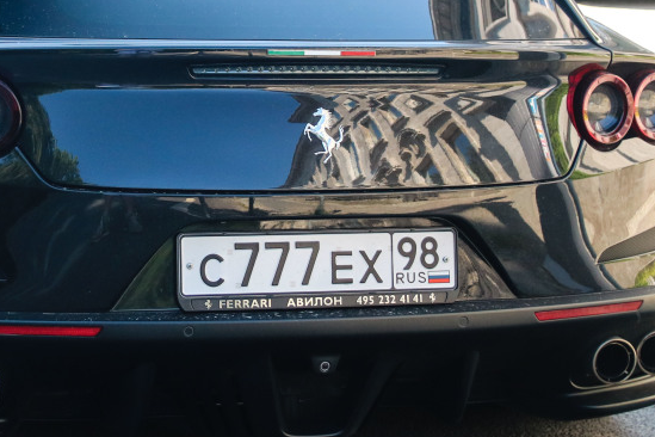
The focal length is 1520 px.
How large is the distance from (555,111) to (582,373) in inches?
22.2

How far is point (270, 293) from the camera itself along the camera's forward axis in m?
3.00

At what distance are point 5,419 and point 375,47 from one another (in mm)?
1049

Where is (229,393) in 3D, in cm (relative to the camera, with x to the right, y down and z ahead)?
(-20, 35, 307)

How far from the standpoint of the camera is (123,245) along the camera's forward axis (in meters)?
2.91

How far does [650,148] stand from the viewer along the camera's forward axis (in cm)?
342

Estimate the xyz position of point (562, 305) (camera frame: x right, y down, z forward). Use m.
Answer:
(0.48, 0.18, 3.22)

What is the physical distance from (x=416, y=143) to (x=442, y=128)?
0.22ft

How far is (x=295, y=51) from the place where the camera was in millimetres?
2972

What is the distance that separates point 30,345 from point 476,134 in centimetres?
99

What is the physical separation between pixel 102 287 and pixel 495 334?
0.81 metres

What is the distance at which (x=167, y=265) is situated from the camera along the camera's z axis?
9.63 feet

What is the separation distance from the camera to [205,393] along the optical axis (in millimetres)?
3069

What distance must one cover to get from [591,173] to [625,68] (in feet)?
0.87

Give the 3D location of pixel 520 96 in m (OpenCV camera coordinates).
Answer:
(0.40, -0.25, 3.20)

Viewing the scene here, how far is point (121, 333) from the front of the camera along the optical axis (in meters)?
2.92

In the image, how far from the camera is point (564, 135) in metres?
3.26

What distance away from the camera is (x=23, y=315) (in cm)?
290
